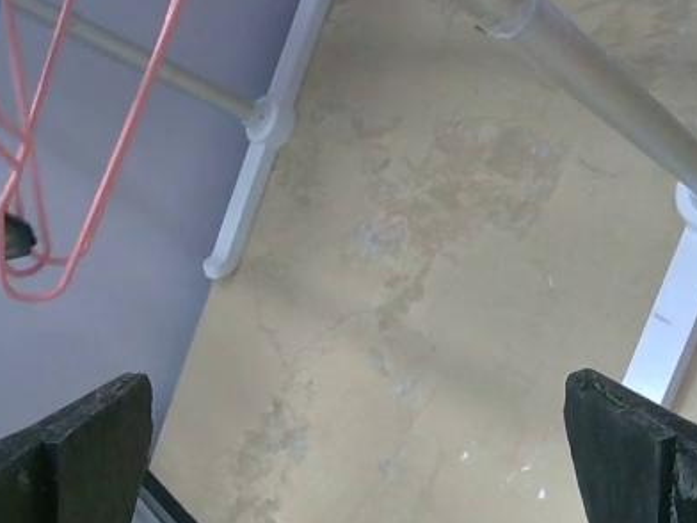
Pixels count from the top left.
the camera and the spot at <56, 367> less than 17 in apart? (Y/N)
N

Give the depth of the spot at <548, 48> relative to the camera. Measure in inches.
11.6 in, roughly.

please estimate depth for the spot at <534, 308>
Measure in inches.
The depth is 21.0 in.

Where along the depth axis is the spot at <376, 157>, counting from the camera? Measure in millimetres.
Maybe 696 mm.

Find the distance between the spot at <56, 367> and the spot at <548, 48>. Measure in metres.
It's about 0.680 m.

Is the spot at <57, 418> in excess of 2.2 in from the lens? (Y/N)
Y

